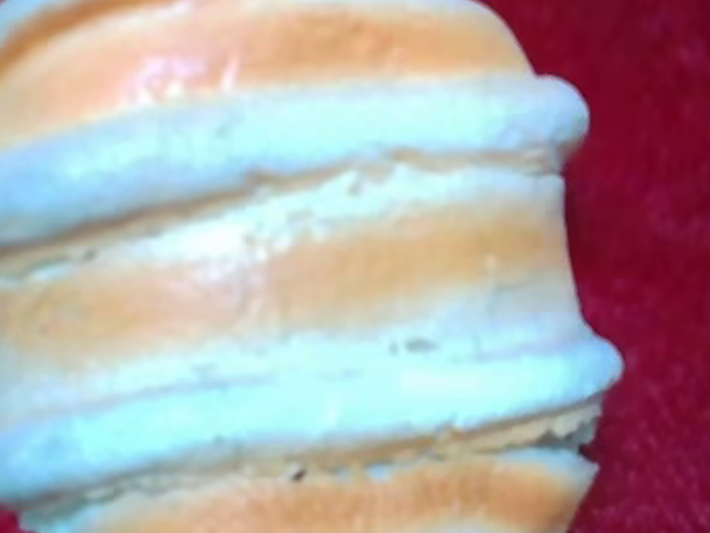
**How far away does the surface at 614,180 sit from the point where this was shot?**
about 138 mm

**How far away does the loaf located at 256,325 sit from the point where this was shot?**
about 89 mm

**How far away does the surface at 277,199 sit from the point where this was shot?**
about 91 mm

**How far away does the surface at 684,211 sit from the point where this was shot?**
about 138 mm

